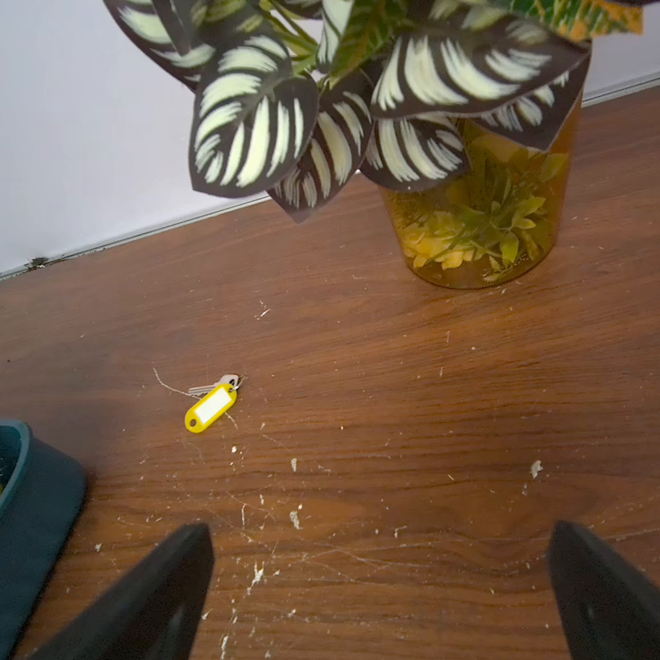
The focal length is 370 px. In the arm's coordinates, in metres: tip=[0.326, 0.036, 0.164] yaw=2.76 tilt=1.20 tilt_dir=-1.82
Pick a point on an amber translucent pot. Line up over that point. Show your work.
Amber translucent pot: at (477, 229)
Going straight down, the gripper lands at: (461, 620)
Error right in the image ≈ 0.054 m
Error up in the image ≈ 0.211 m
Image right, in the arm's axes = (cos(yaw), sin(yaw)) = (cos(2.76), sin(2.76)) = (-0.928, 0.372)
Image up, in the arm's axes = (-sin(yaw), cos(yaw)) = (-0.372, -0.928)
Move = error right × image right + error up × image up = 0.054 × (-0.928, 0.372) + 0.211 × (-0.372, -0.928) = (-0.129, -0.176) m
New position = tip + move = (0.326, 0.036) + (-0.129, -0.176) = (0.197, -0.140) m
Length of the move = √((-0.129)² + (-0.176)²) = 0.218 m
Already lined up (within 0.02 m)? 0.218 ≥ 0.02, so no
